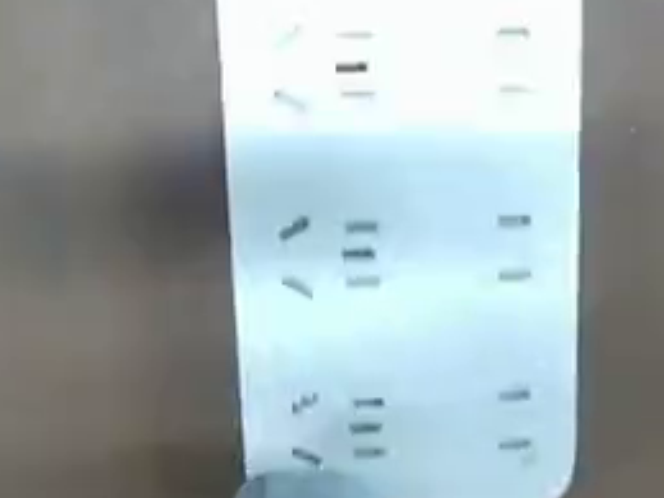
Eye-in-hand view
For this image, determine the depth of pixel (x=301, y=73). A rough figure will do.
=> That's 22 cm.
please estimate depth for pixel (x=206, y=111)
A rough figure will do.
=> Estimated at 24 cm.
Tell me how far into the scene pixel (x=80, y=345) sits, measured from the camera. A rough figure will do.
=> 25 cm from the camera.
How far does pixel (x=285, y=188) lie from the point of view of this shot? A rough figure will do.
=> Around 22 cm.
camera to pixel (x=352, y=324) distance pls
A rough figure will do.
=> Depth: 23 cm.
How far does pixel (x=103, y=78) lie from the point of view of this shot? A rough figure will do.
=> The depth is 24 cm.
